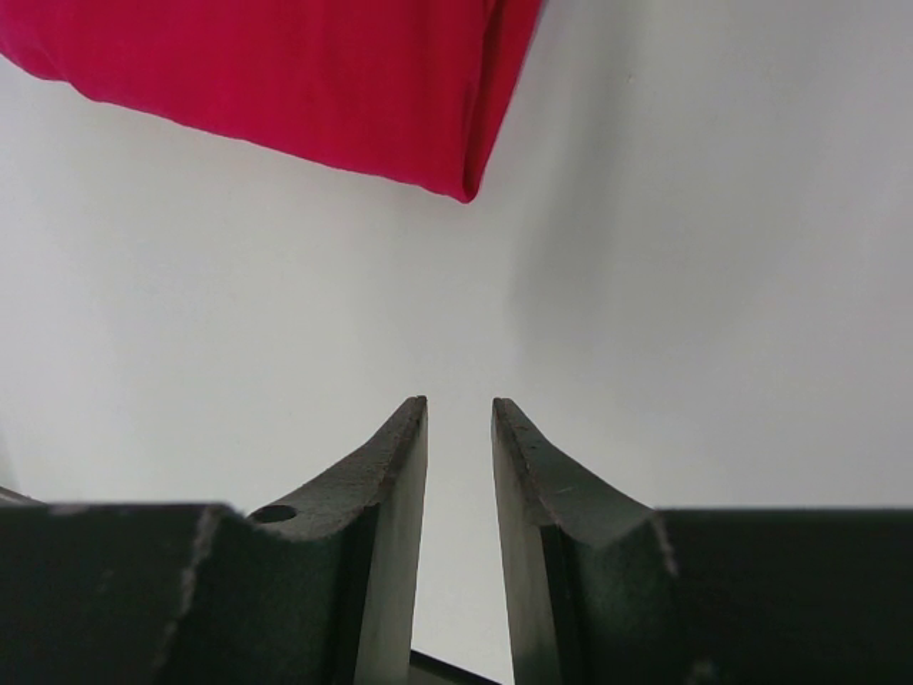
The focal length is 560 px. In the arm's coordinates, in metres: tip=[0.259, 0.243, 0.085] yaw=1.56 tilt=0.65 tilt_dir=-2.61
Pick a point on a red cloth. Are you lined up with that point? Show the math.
Red cloth: pixel (391, 89)
Going straight down, the gripper lands at: (528, 333)
Gap right in the picture: about -0.036 m
Gap up in the picture: about 0.084 m
Picture right, in the arm's axes = (cos(yaw), sin(yaw)) = (cos(1.56), sin(1.56)) = (0.011, 1.000)
Picture up, in the arm's axes = (-sin(yaw), cos(yaw)) = (-1.000, 0.011)
Move = gap right * picture right + gap up * picture up = -0.036 * (0.011, 1.000) + 0.084 * (-1.000, 0.011) = (-0.084, -0.035) m
Target = tip + move = (0.259, 0.243) + (-0.084, -0.035) = (0.175, 0.208) m
Length of the move = sqrt((-0.084)^2 + (-0.035)^2) = 0.091 m
Lined up (within 0.02 m)? 0.091 >= 0.02, so no
